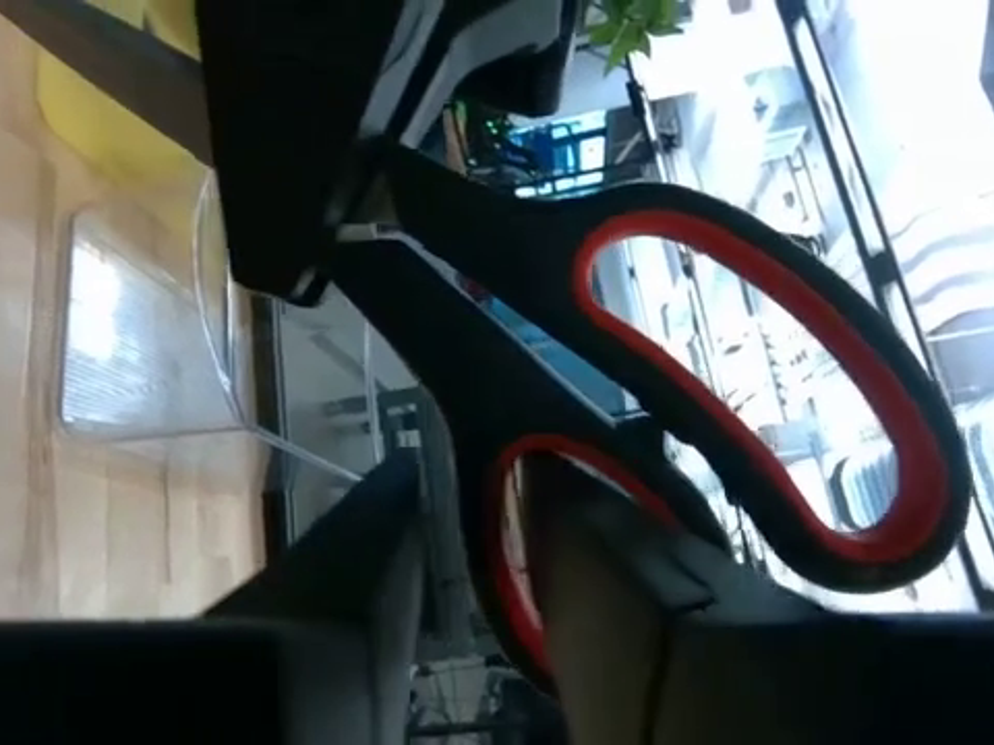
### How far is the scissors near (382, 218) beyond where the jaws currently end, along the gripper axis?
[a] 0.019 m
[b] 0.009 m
[a] 0.019 m

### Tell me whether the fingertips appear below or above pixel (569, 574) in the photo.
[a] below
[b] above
[b] above

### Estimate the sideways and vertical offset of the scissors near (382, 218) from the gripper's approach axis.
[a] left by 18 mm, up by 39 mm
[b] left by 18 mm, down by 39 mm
[a] left by 18 mm, up by 39 mm

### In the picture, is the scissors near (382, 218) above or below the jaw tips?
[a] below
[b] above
[b] above

